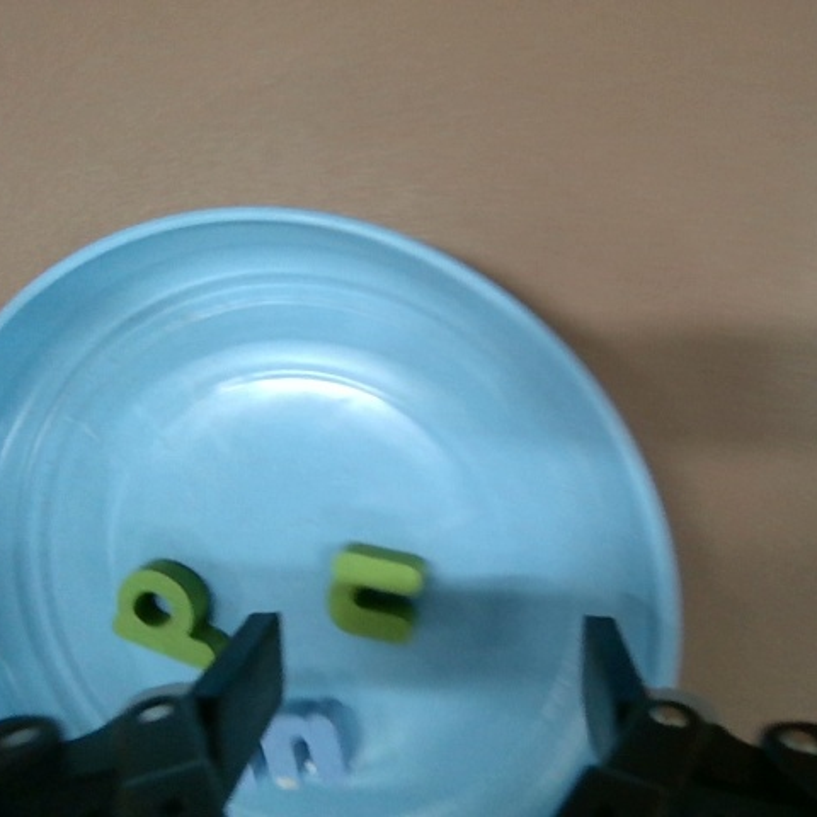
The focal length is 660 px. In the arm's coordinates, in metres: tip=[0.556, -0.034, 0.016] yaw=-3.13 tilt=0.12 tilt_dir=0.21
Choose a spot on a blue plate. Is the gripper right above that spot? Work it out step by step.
Blue plate: pixel (230, 392)
Going straight down, the gripper lands at: (442, 633)
Error right in the image ≈ -0.056 m
Error up in the image ≈ 0.068 m
Image right, in the arm's axes = (cos(yaw), sin(yaw)) = (cos(-3.13), sin(-3.13)) = (-1.000, -0.012)
Image up, in the arm's axes = (-sin(yaw), cos(yaw)) = (0.012, -1.000)
Move = error right × image right + error up × image up = -0.056 × (-1.000, -0.012) + 0.068 × (0.012, -1.000) = (0.057, -0.067) m
New position = tip + move = (0.556, -0.034) + (0.057, -0.067) = (0.613, -0.101) m
Distance to move = √(0.057² + (-0.067)²) = 0.088 m
Lined up (within 0.02 m)? 0.088 ≥ 0.02, so no
